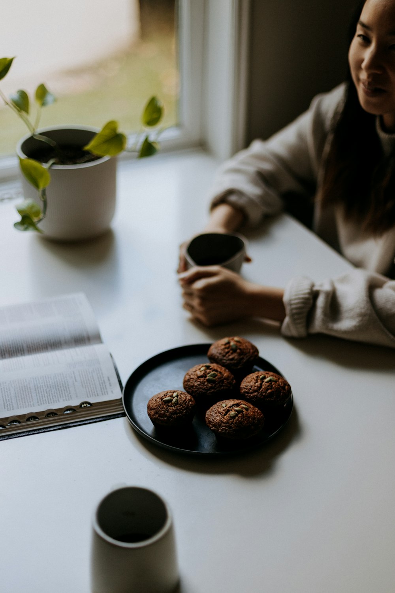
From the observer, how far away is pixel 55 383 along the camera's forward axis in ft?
2.63

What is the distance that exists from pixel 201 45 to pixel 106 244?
646 millimetres

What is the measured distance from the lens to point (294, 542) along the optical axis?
2.02ft

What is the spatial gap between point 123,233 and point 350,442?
669 mm

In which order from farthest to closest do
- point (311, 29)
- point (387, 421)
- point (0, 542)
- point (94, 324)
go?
point (311, 29) > point (94, 324) > point (387, 421) > point (0, 542)

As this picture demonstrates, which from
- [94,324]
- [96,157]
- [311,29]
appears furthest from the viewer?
[311,29]

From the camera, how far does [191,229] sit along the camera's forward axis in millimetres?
1209

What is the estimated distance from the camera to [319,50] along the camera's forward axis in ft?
4.63

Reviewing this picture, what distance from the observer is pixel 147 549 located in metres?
0.50

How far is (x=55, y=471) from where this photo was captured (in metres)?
0.69

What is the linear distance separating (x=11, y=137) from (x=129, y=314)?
2.69ft

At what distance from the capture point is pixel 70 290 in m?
1.02

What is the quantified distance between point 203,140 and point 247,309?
782mm

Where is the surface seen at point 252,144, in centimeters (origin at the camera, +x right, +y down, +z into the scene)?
(13, -37, 134)

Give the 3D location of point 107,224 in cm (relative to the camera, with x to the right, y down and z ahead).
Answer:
(-19, -15, 116)

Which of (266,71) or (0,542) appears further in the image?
(266,71)

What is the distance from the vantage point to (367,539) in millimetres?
621

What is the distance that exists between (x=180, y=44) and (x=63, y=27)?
32 cm

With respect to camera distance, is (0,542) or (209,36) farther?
(209,36)

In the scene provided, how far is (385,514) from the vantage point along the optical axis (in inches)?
25.5

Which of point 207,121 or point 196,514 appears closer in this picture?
point 196,514

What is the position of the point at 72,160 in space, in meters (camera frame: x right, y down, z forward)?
(-0.25, -0.27, 1.12)

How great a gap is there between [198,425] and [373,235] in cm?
59
